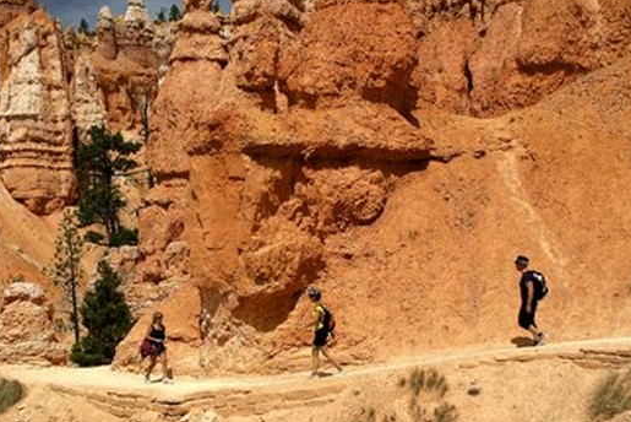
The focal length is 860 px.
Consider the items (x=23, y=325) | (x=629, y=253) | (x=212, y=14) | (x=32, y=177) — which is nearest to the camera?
(x=629, y=253)

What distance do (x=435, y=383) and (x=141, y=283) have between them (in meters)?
23.5

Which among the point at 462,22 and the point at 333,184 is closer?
the point at 333,184

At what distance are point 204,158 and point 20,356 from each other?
43.8ft

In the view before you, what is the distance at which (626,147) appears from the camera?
22.7 metres

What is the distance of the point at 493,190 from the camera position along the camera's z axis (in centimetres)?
2237

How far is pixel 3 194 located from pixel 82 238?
7.92m

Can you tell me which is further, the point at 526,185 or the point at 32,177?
the point at 32,177

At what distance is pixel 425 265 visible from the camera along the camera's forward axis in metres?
21.0

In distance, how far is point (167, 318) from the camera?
23803 mm

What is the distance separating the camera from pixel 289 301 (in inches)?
814

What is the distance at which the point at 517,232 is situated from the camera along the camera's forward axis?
70.1 feet

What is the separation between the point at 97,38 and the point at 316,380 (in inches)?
2610

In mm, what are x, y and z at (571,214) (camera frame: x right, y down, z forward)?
(6160, 71, 21667)

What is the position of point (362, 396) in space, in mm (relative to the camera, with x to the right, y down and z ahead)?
(865, 3529, 16616)

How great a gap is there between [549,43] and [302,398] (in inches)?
606

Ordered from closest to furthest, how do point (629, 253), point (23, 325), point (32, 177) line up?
point (629, 253) → point (23, 325) → point (32, 177)

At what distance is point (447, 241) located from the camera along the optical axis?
70.3 ft

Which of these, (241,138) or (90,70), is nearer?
(241,138)

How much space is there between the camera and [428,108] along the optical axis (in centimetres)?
2469

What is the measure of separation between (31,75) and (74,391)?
4138cm

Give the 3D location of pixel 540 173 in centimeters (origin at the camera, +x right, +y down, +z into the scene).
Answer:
(571, -96, 2273)

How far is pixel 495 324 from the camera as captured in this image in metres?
19.5
